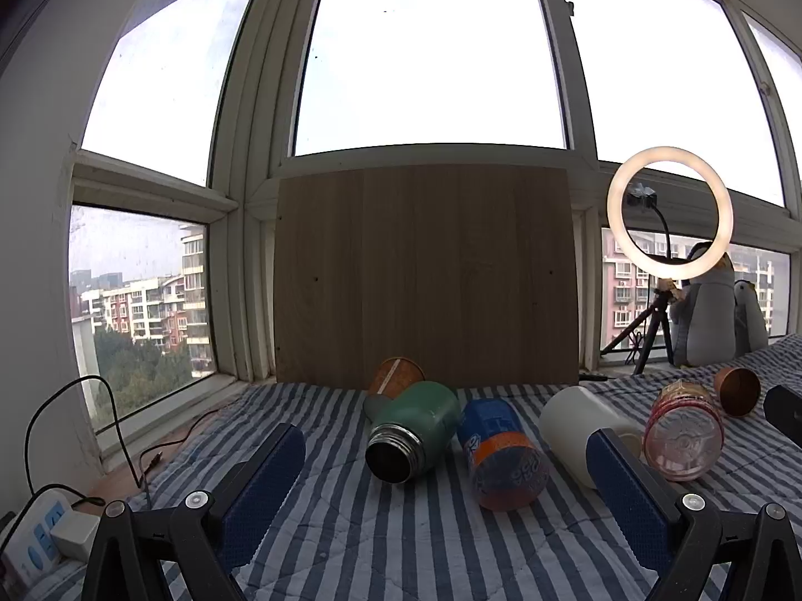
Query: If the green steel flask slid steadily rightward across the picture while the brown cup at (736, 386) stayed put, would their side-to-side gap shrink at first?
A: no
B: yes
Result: B
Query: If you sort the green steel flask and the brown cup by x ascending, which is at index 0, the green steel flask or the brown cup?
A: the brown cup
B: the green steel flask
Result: B
